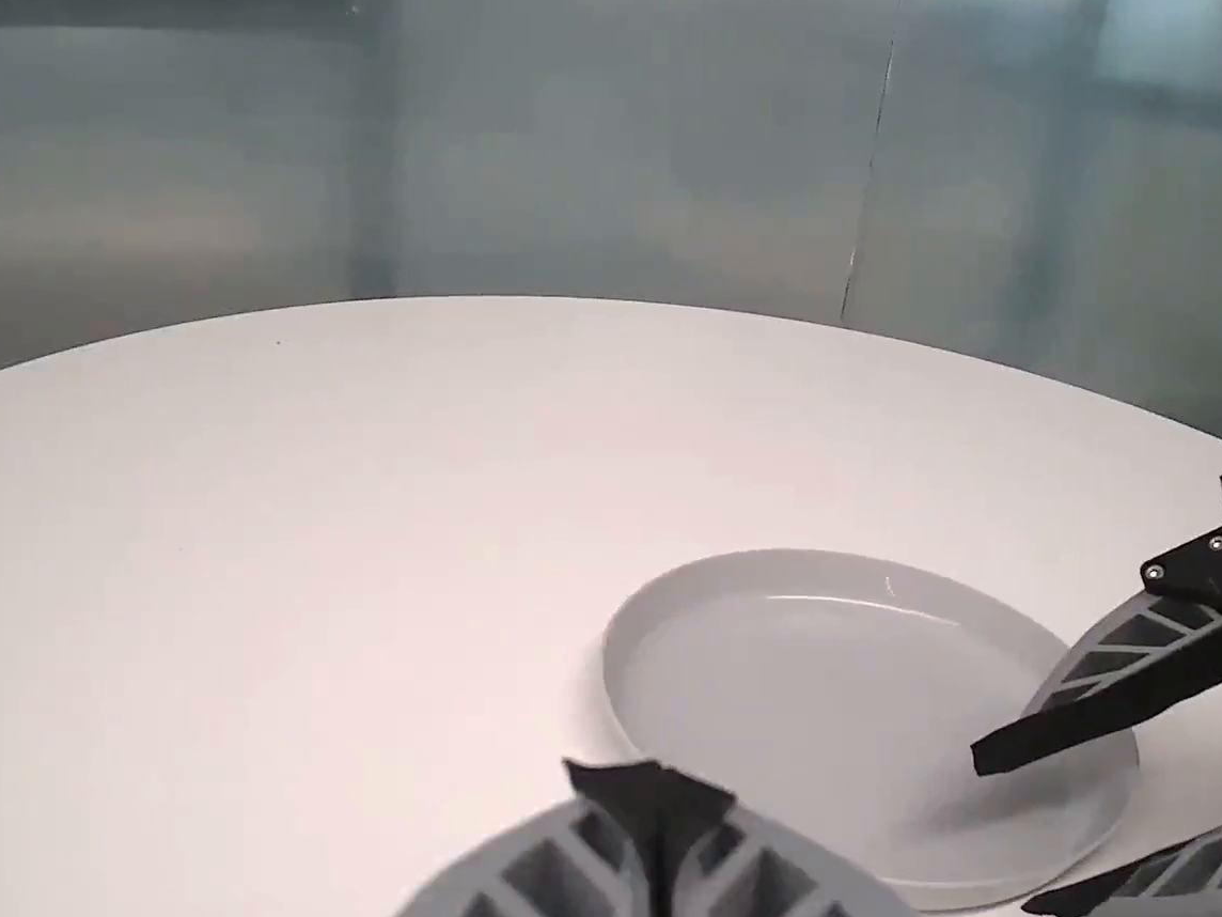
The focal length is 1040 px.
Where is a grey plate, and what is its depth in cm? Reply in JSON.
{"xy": [817, 684], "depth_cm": 38.2}
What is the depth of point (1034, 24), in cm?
100.4
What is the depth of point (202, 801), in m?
0.295
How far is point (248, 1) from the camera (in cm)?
72.4
